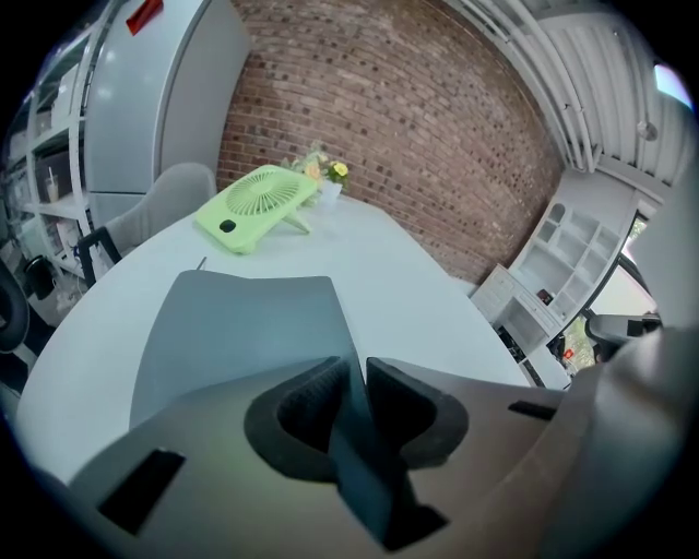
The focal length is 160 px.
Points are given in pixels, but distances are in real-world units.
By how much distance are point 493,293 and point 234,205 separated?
237.3cm

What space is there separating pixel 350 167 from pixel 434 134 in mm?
650

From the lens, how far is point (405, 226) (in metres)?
1.277

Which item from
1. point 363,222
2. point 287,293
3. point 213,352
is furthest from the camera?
point 363,222

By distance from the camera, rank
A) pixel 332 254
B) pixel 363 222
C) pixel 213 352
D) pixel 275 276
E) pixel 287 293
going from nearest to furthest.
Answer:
pixel 213 352 → pixel 287 293 → pixel 275 276 → pixel 332 254 → pixel 363 222

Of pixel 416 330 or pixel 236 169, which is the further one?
pixel 236 169

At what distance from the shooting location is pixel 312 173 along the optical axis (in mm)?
354

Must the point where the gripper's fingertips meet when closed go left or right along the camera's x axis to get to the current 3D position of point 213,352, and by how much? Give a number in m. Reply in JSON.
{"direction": "left", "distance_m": 0.116}

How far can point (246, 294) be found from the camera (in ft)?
0.455

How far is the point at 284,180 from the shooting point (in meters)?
0.228

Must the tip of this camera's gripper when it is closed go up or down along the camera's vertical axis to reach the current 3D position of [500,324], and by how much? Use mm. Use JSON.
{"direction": "down", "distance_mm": 572}

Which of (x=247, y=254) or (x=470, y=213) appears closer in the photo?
(x=247, y=254)

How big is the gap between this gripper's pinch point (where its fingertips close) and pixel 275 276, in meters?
0.132

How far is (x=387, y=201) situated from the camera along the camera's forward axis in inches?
44.37

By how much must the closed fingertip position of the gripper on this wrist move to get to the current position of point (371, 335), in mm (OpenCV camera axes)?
(15, 8, 57)

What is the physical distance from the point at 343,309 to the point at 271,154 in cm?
111.3

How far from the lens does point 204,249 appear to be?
17.0 cm

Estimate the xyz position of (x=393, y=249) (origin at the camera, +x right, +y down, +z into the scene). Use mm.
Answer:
(114, -75, 421)

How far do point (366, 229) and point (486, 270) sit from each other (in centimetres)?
220.2

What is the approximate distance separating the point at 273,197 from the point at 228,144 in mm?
1065

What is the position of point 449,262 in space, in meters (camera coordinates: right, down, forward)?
(1.064, -0.165, 1.613)

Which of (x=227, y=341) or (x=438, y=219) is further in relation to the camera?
(x=438, y=219)

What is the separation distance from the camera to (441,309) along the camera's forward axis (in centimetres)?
26.5

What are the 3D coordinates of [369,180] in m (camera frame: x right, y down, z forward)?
(0.130, -0.659, 1.016)

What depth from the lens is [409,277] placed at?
0.316 metres

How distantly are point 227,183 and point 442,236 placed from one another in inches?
69.47

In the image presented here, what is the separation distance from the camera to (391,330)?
18.4 centimetres
